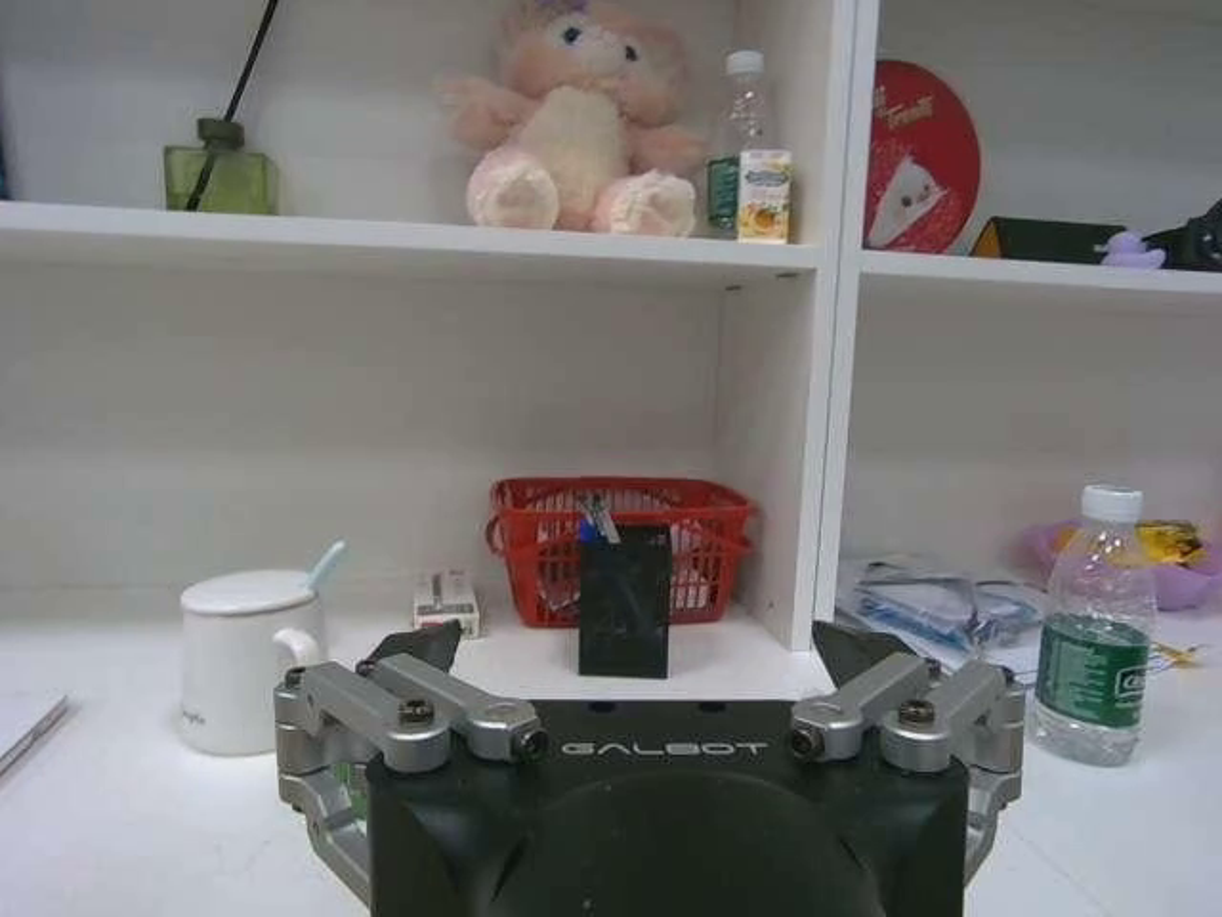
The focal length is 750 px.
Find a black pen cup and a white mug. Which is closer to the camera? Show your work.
Black pen cup: pixel (625, 602), depth ≈ 57.7 cm
White mug: pixel (245, 660), depth ≈ 45.3 cm
Compare the depths: 45.3 < 57.7
Answer: white mug
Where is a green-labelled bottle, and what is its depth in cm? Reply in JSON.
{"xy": [1089, 629], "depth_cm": 47.1}
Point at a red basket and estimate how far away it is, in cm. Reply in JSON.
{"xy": [554, 554], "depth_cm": 66.9}
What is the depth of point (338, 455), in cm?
79.6
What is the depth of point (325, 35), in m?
0.732
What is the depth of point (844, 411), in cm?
62.8
